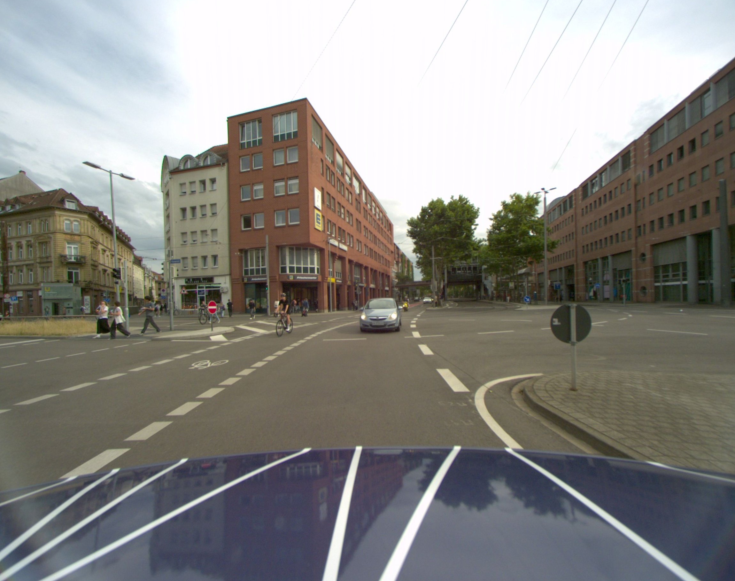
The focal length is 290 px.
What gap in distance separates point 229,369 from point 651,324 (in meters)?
17.4

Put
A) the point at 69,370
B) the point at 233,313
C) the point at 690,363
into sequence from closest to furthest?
the point at 690,363
the point at 69,370
the point at 233,313

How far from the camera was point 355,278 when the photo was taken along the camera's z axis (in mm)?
45390

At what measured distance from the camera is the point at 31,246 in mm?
41508

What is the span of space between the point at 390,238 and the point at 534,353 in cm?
7178

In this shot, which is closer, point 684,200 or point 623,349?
point 623,349

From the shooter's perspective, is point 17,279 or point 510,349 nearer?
point 510,349

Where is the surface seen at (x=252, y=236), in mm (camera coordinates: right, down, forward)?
(-12581, -5871, 31578)

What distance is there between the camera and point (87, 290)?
41.2 m

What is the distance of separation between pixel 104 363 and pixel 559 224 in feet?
236

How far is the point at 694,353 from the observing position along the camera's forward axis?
7.78 metres

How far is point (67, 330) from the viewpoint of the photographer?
14.5m

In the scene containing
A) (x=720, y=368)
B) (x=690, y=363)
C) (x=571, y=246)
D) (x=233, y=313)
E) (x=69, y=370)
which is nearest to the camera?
(x=720, y=368)

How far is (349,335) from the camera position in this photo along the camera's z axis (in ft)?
40.2

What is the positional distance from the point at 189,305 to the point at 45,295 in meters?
25.9

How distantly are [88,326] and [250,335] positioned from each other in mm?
9757

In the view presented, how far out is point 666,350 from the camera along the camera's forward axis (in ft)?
27.0

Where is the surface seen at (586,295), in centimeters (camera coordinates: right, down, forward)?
(3710, 91, 5072)

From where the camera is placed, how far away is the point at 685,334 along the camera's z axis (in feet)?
34.3

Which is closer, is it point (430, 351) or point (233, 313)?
point (430, 351)

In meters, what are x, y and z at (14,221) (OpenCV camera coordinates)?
(-52.73, -10.17, 42.21)

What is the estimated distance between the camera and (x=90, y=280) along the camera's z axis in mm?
41873

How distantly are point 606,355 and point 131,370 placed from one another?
12412 millimetres
